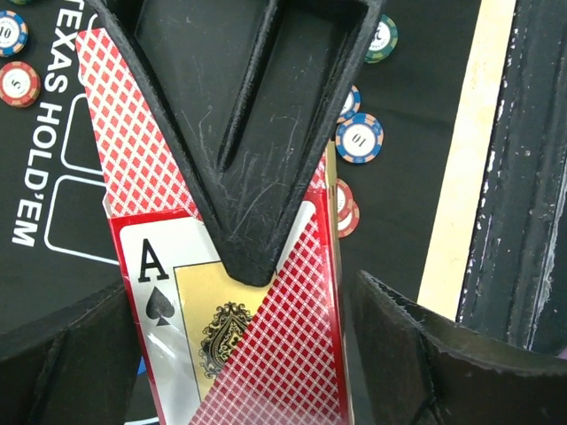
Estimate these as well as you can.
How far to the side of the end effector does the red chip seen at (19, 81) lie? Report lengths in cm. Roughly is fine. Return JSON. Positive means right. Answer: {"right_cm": -22}
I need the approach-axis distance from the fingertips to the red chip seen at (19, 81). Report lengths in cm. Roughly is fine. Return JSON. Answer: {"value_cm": 24}
